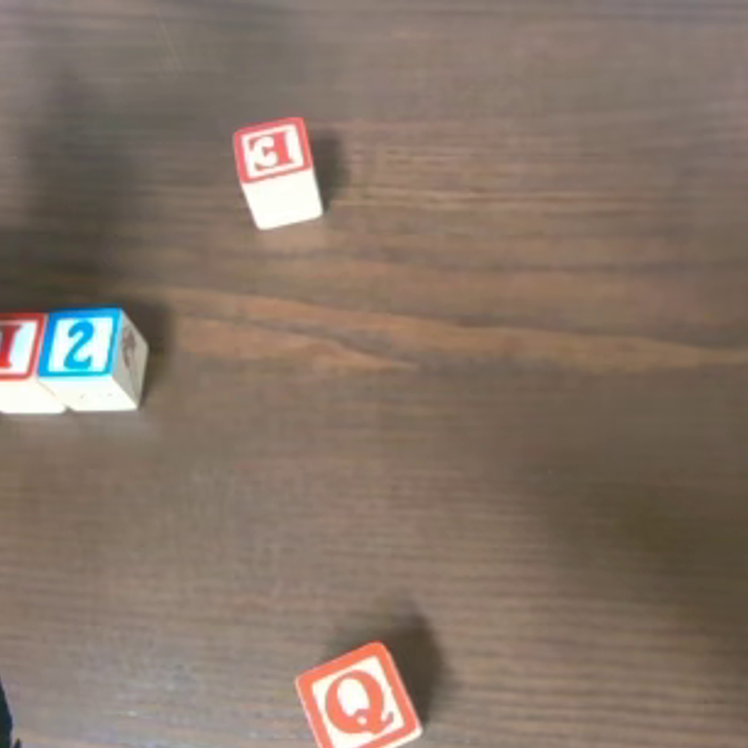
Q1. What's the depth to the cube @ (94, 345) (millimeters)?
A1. Depth: 298 mm.

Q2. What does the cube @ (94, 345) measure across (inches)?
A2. Just about 1.5 in.

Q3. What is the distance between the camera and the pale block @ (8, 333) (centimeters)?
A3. 30.3 cm.

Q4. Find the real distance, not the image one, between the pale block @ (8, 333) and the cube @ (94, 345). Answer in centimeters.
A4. Estimated: 3.6 cm.

